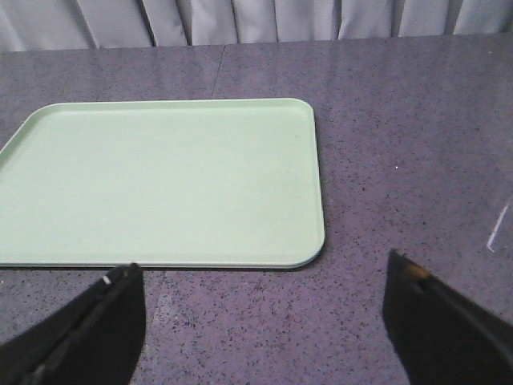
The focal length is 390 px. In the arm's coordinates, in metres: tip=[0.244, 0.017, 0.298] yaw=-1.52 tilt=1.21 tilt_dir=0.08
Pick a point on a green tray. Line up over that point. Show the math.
Green tray: at (161, 180)
Where the gripper would land: below the picture
Offset right in the picture ≈ -0.122 m
Offset up in the picture ≈ 0.259 m
Picture right, in the arm's axes = (cos(yaw), sin(yaw)) = (cos(-1.52), sin(-1.52)) = (0.051, -0.999)
Picture up, in the arm's axes = (-sin(yaw), cos(yaw)) = (0.999, 0.051)
Move = offset right · picture right + offset up · picture up = -0.122 · (0.051, -0.999) + 0.259 · (0.999, 0.051) = (0.253, 0.135) m
Goal = tip + move = (0.244, 0.017) + (0.253, 0.135) = (0.497, 0.152) m
Distance to move = √(0.253² + 0.135²) = 0.287 m
Lined up before the move (within 0.02 m)? 0.287 ≥ 0.02, so no
